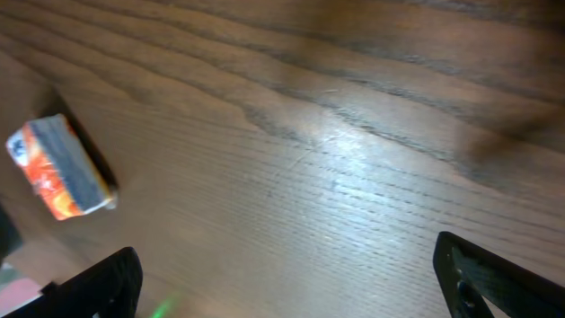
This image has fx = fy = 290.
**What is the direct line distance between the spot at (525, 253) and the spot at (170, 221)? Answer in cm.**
about 21.0 cm

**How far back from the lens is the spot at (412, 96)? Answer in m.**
about 0.105 m

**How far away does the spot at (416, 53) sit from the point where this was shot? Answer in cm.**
about 9.8 cm

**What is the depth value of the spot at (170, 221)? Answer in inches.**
about 8.7 in

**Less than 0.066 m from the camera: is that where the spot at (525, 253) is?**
nope

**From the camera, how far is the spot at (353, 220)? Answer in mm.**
about 144 mm

